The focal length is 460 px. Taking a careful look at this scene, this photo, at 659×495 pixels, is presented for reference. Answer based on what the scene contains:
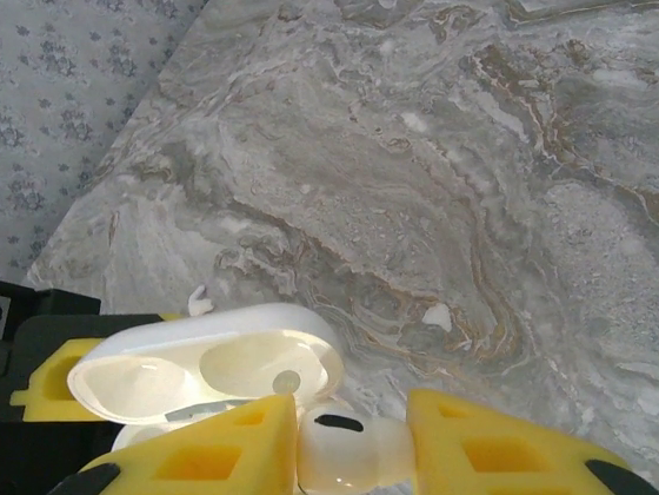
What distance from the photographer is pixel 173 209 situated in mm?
506

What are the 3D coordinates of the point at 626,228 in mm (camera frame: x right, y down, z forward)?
(187, -12, 280)

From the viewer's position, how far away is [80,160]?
2.150ft

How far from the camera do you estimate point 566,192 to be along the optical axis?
0.308 meters

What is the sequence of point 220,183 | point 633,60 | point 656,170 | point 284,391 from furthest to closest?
point 220,183, point 633,60, point 656,170, point 284,391

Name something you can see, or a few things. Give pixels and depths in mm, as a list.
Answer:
- open case (204, 370): 101 mm

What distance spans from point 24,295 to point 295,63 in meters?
0.430

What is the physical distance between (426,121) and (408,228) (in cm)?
10.2

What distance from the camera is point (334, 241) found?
385 mm

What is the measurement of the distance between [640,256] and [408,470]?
253 mm

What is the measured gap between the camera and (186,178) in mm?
518

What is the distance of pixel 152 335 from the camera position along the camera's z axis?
0.325ft

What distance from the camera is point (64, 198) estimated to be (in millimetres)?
652

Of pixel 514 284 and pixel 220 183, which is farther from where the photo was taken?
pixel 220 183

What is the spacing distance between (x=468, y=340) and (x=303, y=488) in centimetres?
23.0

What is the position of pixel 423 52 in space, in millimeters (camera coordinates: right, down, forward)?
(89, -186, 430)

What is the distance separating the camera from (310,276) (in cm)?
38.1

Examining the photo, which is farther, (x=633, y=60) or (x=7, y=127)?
(x=7, y=127)
